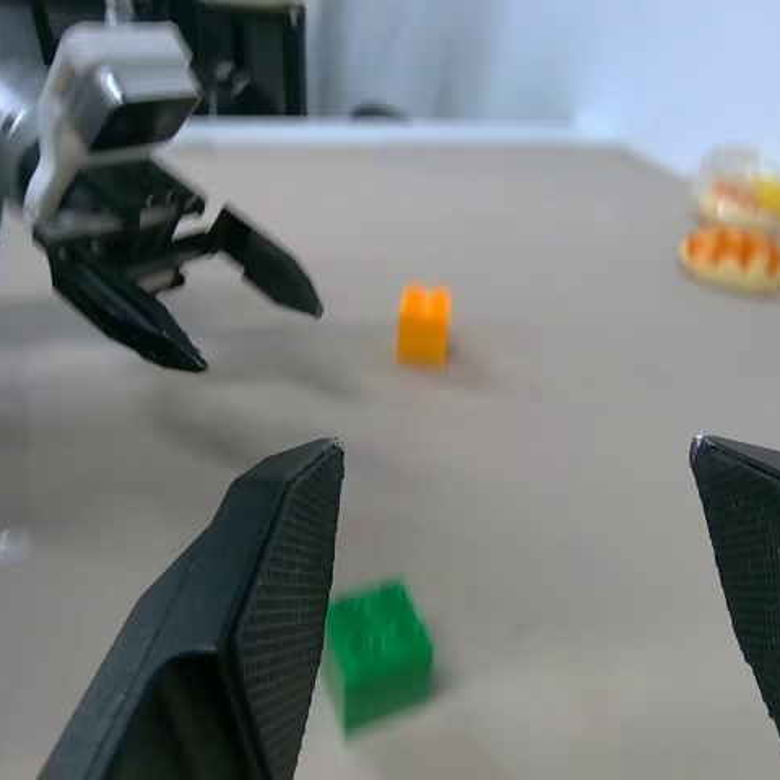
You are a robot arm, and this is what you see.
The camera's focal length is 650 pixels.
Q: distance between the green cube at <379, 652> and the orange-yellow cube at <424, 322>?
Around 0.220 metres.
